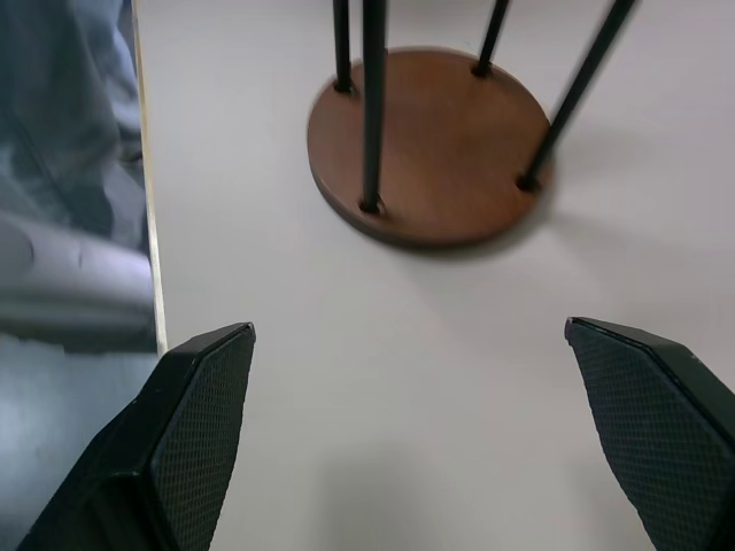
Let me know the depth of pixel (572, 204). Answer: I'd estimate 19.0 cm.
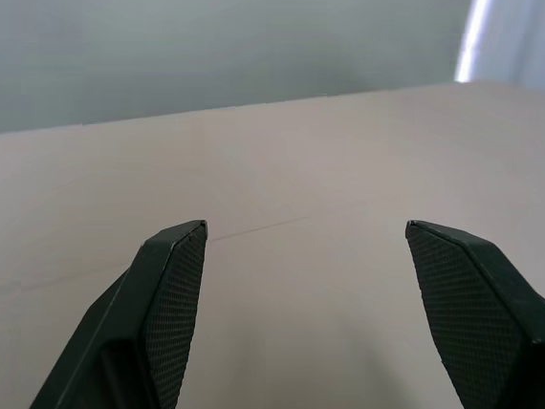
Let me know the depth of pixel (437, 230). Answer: I'd estimate 8.8 cm.
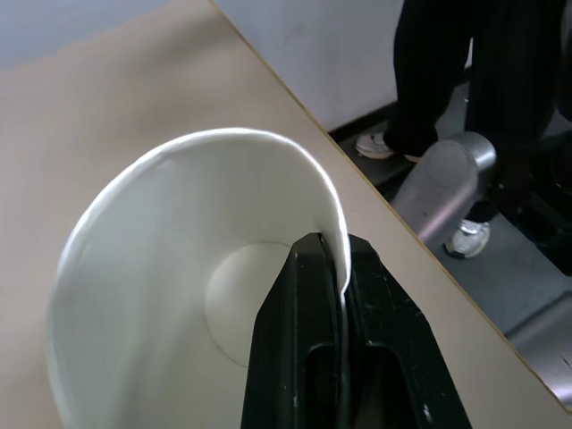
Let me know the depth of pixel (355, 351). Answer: I'd estimate 6.1 cm.
